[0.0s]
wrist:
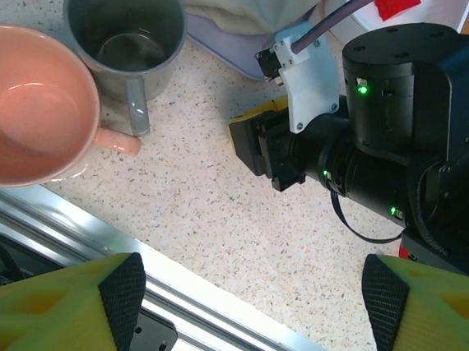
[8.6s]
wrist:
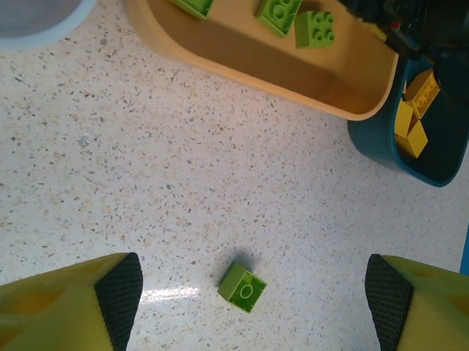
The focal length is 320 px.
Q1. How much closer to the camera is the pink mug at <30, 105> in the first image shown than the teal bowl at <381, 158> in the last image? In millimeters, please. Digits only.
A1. 61

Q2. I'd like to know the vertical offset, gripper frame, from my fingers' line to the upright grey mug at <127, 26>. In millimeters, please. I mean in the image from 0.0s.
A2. up: 42

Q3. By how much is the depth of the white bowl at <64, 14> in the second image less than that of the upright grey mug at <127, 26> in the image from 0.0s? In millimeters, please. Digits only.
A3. 147

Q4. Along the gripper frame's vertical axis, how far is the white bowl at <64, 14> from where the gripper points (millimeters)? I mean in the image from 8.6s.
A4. up: 63

